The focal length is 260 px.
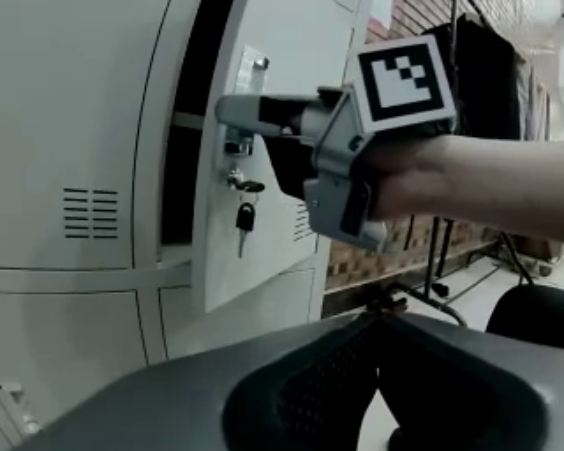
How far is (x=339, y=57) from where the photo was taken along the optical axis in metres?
0.359

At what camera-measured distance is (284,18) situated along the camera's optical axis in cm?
25.3

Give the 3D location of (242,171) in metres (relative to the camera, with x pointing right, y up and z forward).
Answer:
(-0.043, 0.056, 0.291)

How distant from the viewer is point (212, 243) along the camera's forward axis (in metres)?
0.276

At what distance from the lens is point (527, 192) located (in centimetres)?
11.9

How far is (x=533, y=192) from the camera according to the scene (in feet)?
0.383

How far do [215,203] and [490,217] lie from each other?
0.240m

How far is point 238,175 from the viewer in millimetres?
282

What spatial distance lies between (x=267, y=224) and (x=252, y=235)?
0.093ft

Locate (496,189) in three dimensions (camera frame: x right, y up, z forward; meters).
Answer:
(0.134, 0.021, 0.131)

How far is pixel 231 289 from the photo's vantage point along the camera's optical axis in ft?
1.031

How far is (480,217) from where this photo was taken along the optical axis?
0.147 m

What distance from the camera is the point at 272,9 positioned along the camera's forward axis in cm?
23.4

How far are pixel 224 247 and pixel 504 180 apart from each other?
0.264 metres

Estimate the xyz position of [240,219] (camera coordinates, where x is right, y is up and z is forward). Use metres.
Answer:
(-0.043, 0.006, 0.290)

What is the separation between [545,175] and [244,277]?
317mm
